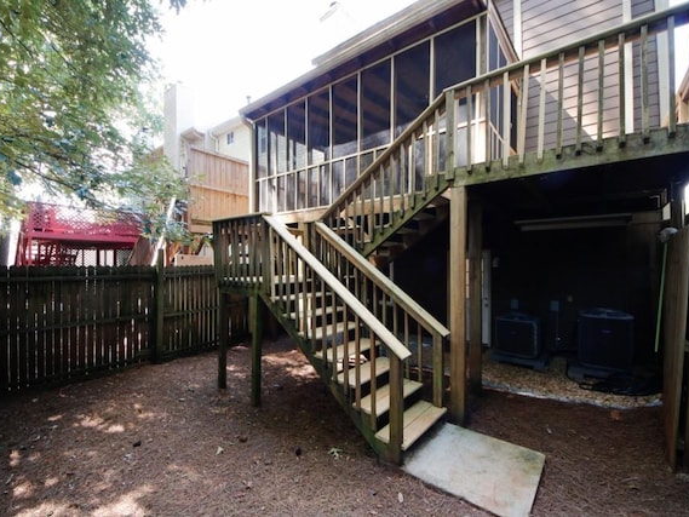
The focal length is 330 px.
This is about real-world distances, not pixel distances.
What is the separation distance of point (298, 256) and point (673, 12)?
3643 millimetres

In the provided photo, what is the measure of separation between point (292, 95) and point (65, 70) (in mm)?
3724

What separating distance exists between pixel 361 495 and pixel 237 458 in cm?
114

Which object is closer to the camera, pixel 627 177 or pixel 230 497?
pixel 230 497

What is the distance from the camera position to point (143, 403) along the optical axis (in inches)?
152

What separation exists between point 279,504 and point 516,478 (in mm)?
1777

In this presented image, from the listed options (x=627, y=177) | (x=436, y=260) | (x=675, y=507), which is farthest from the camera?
(x=436, y=260)

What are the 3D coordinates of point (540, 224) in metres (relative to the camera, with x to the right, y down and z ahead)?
(3.39, -0.59, 5.84)

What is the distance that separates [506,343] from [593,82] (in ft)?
16.0

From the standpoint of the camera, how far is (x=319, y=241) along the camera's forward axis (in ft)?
15.0

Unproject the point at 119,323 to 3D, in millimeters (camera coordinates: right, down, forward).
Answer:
(-3427, 990, 4930)

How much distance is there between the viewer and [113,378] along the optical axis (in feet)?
15.2

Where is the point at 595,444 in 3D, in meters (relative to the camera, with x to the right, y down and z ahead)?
(2.30, 1.72, 3.12)

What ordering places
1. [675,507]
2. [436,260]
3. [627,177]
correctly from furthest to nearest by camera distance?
[436,260] > [627,177] > [675,507]

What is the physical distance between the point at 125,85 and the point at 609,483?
7.06 m

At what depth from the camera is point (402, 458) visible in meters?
2.71

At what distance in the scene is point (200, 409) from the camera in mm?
3753

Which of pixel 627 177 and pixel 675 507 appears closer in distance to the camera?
pixel 675 507

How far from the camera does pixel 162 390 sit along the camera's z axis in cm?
426

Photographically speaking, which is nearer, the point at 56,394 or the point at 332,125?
the point at 56,394

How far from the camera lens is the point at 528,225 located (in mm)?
5956

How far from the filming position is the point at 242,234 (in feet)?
13.4

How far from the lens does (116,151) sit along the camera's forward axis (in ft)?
16.7
